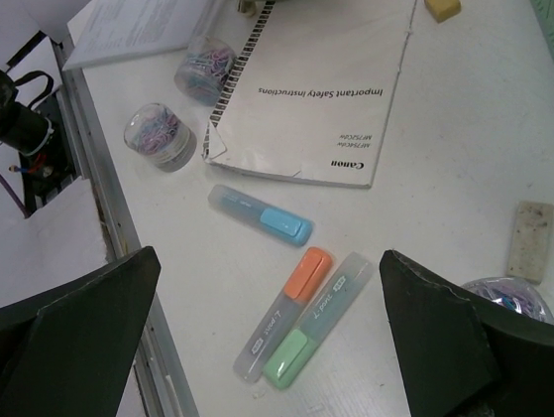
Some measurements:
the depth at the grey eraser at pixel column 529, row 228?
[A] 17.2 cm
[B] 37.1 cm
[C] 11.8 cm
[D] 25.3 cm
D
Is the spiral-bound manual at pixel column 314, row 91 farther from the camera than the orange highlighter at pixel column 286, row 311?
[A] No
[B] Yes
B
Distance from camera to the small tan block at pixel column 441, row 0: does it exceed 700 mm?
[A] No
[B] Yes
A
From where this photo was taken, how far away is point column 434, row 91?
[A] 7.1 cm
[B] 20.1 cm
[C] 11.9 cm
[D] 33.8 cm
D
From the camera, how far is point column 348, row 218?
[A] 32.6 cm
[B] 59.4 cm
A
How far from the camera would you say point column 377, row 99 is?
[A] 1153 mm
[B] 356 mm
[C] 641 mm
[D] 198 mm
B
